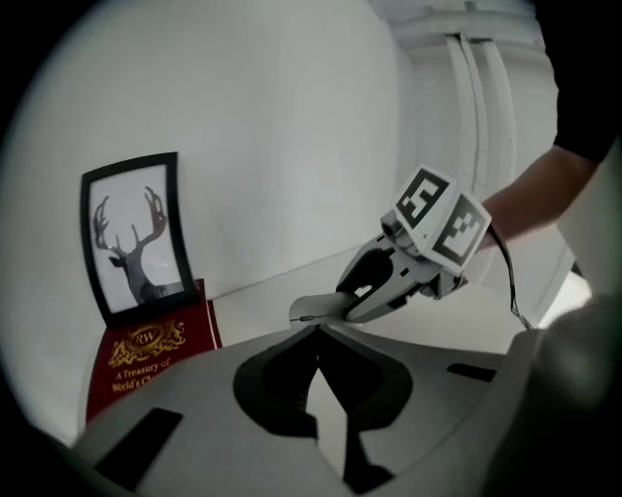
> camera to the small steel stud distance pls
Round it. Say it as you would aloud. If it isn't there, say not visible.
not visible
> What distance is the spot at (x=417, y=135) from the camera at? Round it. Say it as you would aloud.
sixty-three centimetres
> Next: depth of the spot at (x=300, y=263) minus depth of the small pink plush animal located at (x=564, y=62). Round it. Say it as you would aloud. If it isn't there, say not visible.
not visible
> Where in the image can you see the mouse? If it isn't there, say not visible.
(x=313, y=309)
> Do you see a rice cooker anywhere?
no
